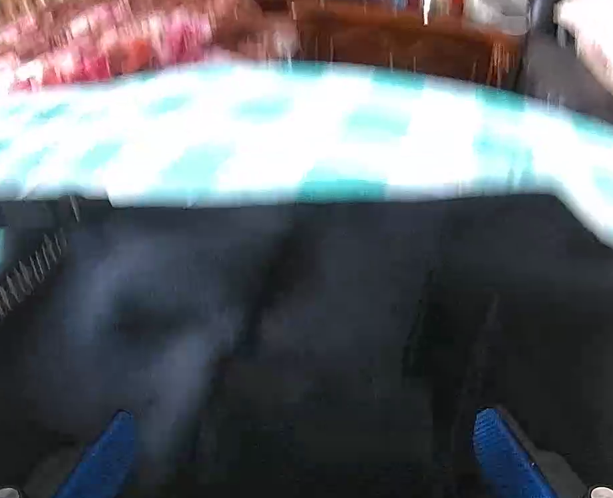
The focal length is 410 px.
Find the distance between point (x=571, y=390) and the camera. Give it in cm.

14.6

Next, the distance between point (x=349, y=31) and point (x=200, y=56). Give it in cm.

37.2

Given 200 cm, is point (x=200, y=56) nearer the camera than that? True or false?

True.

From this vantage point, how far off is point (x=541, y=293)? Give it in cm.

17.9

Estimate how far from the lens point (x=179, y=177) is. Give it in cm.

30.7

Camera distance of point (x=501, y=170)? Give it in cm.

30.8

